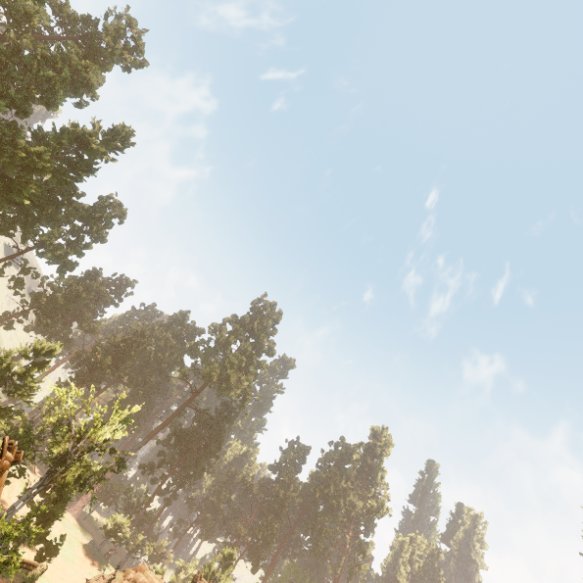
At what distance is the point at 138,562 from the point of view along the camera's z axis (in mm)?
65312

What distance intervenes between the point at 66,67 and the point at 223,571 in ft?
212

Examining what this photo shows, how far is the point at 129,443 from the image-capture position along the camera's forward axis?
233ft

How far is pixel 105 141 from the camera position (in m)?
42.7

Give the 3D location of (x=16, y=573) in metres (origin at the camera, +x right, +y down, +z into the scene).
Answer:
(-23.94, 24.52, 27.39)

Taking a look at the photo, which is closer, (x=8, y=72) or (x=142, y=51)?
(x=8, y=72)

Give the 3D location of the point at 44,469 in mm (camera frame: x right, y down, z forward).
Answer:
(-44490, 32130, 56721)

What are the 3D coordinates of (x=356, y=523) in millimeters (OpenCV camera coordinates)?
(15220, 55056, 74190)

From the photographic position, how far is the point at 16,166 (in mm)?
36575

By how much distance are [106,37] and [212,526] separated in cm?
8482

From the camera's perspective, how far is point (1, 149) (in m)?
33.9

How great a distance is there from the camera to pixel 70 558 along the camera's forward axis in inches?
1552

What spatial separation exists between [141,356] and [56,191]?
39665 millimetres

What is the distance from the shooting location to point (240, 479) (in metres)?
69.4

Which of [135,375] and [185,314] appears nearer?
[135,375]

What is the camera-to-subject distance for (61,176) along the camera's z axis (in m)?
38.9

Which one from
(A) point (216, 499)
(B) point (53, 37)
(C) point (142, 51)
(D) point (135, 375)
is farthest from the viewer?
(A) point (216, 499)

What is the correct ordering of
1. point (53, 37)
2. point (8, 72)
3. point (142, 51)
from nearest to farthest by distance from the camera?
point (8, 72) < point (53, 37) < point (142, 51)

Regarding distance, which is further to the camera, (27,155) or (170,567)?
(170,567)

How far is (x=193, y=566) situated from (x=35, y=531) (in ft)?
181

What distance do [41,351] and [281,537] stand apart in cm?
6191

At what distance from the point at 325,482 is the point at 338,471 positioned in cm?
417

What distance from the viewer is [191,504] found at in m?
65.2
